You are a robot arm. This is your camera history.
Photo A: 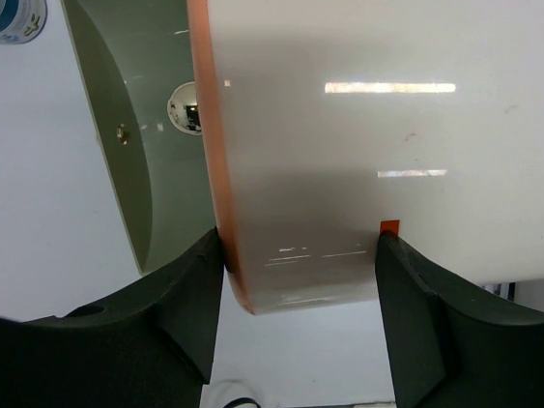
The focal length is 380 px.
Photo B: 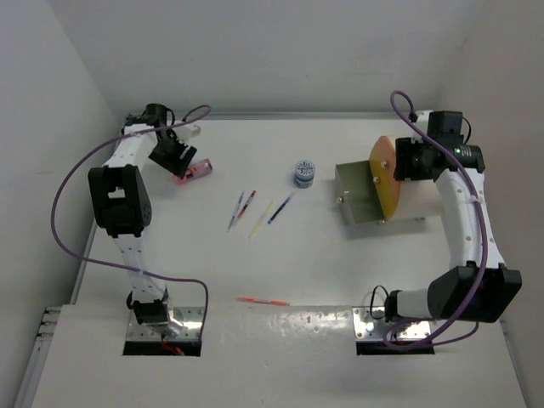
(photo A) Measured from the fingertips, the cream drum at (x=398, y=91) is 6.7 cm away.
